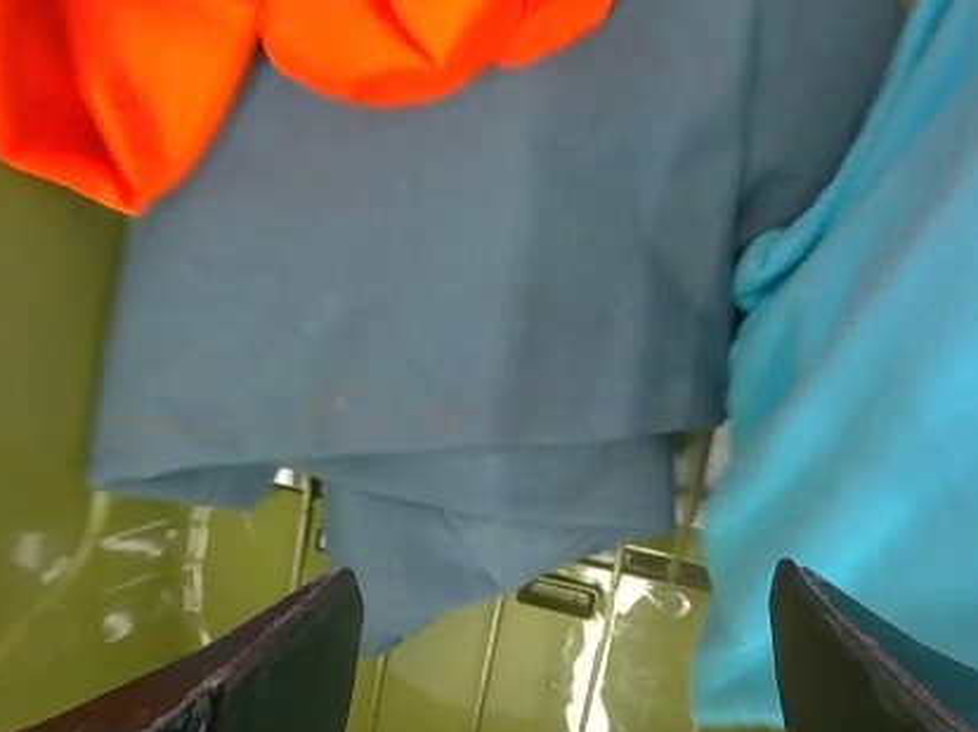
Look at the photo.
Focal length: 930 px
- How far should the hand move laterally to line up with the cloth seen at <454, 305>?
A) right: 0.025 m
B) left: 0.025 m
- B
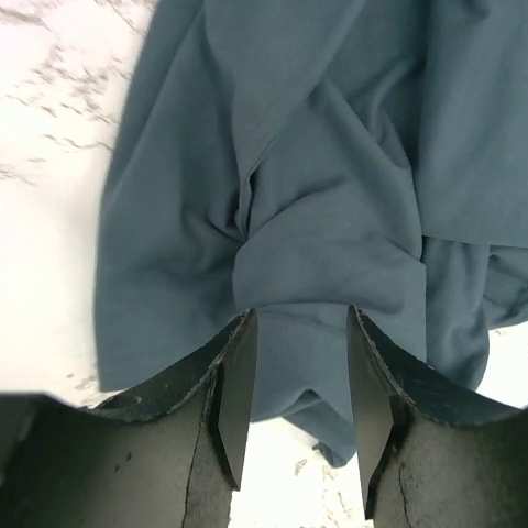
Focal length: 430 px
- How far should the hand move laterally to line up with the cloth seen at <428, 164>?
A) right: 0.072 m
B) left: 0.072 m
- A
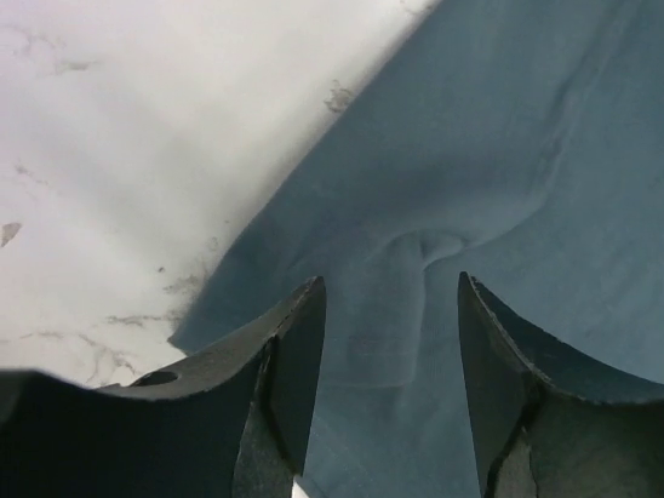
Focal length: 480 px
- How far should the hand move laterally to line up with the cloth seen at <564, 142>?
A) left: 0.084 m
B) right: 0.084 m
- B
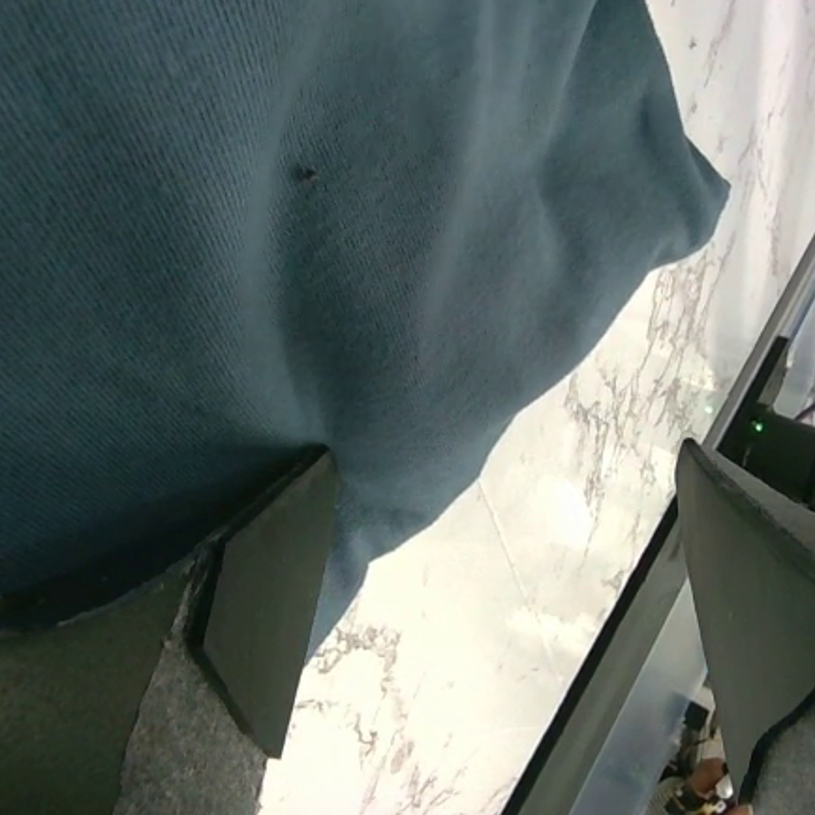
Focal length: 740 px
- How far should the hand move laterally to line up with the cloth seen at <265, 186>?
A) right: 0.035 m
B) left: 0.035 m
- B
